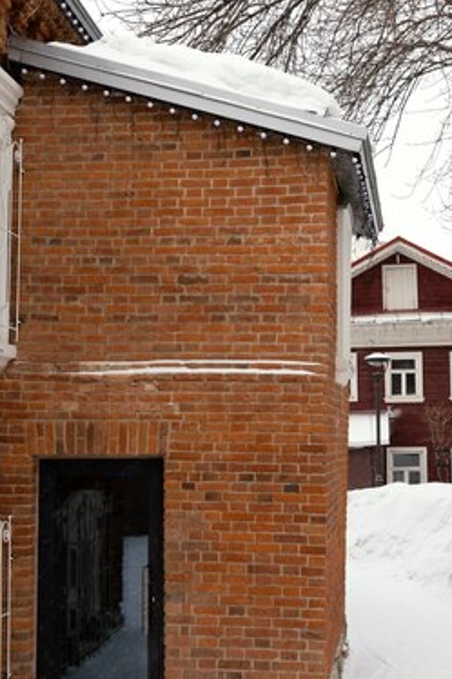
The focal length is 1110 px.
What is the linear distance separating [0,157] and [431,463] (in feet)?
80.6

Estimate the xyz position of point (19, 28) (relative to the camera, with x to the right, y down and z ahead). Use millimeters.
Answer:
(-1582, -2378, 8368)

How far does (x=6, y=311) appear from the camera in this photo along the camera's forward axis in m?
8.11

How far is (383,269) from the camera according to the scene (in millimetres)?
32054

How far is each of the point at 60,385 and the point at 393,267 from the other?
2472cm

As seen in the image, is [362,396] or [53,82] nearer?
[53,82]

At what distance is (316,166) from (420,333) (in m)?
23.7

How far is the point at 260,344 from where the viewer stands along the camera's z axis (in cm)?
806

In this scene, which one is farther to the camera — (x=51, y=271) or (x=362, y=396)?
(x=362, y=396)

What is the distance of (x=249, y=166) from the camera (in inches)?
322

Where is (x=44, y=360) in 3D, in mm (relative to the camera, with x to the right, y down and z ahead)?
(-1343, 153, 8196)

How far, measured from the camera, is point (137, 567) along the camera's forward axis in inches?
323

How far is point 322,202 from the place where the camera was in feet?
26.5

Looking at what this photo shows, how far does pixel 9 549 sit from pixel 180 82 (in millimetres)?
3618

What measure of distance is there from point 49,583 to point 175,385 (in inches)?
68.0

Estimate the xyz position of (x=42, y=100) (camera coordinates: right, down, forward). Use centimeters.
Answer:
(-140, -183, 840)

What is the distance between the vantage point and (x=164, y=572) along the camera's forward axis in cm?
801

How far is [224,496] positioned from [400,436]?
2399 cm

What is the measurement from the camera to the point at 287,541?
7896mm

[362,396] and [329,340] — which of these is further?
[362,396]

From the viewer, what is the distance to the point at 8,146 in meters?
8.19
